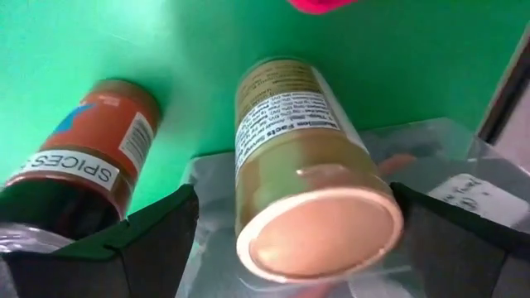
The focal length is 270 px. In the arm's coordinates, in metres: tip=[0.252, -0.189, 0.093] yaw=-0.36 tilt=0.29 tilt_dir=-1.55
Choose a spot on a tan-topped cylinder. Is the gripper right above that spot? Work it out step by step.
Tan-topped cylinder: pixel (308, 175)
Going straight down, the gripper lands at: (292, 198)
Offset right in the image ~ 0.001 m
Offset up in the image ~ 0.027 m
Image right, in the arm's axes = (cos(yaw), sin(yaw)) = (cos(-0.36), sin(-0.36)) = (0.936, -0.352)
Image up, in the arm's axes = (-sin(yaw), cos(yaw)) = (0.352, 0.936)
Move = offset right * image right + offset up * image up = 0.001 * (0.936, -0.352) + 0.027 * (0.352, 0.936) = (0.010, 0.025) m
New position = tip + move = (0.252, -0.189) + (0.010, 0.025) = (0.262, -0.164) m
Distance to move = sqrt(0.010**2 + 0.025**2) = 0.027 m
Lined up (within 0.02 m)? 0.027 >= 0.02, so no
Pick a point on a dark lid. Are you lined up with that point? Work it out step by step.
Dark lid: pixel (62, 209)
Going straight down, the gripper lands at: (292, 198)
Offset right in the image ~ -0.083 m
Offset up in the image ~ 0.008 m (measured parallel to the ground, though from here the point appears below the landing spot)
Image right, in the arm's axes = (cos(yaw), sin(yaw)) = (cos(-0.36), sin(-0.36)) = (0.936, -0.352)
Image up, in the arm's axes = (-sin(yaw), cos(yaw)) = (0.352, 0.936)
Move = offset right * image right + offset up * image up = -0.083 * (0.936, -0.352) + 0.008 * (0.352, 0.936) = (-0.075, 0.037) m
New position = tip + move = (0.252, -0.189) + (-0.075, 0.037) = (0.177, -0.152) m
Distance to move = sqrt((-0.075)**2 + 0.037**2) = 0.084 m
Lined up (within 0.02 m)? 0.084 >= 0.02, so no
